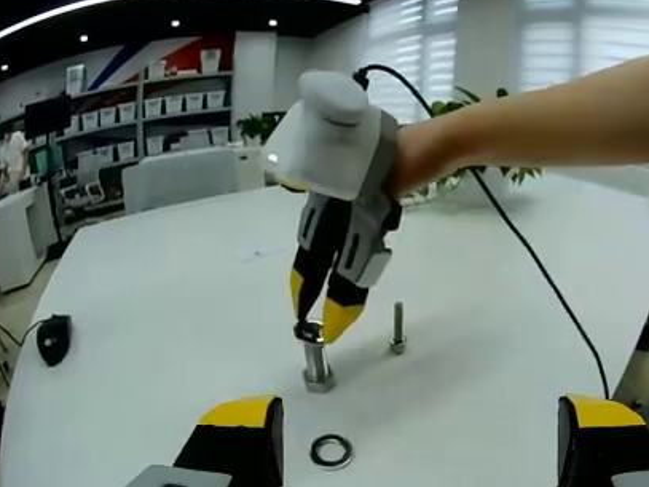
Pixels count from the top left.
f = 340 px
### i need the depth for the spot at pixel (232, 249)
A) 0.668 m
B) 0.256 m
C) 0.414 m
A) 0.668 m

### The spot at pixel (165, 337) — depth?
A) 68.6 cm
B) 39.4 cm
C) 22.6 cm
B) 39.4 cm

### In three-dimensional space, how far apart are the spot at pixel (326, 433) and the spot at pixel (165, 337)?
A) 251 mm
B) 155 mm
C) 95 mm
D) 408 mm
A) 251 mm

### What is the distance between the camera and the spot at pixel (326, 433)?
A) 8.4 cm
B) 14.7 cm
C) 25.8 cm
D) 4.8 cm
C) 25.8 cm

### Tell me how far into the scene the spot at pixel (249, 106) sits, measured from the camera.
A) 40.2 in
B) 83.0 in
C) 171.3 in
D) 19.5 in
C) 171.3 in

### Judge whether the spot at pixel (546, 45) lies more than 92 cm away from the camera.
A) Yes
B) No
A) Yes

